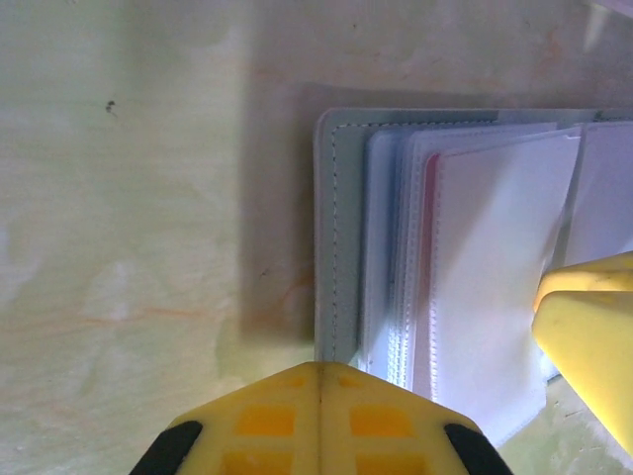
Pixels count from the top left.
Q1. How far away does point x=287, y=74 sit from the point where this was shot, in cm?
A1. 7.8cm.

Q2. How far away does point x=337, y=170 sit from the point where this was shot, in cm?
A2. 8.1cm.

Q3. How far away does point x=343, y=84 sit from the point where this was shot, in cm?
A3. 8.4cm.

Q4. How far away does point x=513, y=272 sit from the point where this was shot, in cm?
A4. 11.2cm.

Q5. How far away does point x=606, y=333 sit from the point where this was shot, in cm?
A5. 9.1cm.

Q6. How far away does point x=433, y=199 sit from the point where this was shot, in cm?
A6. 8.7cm.

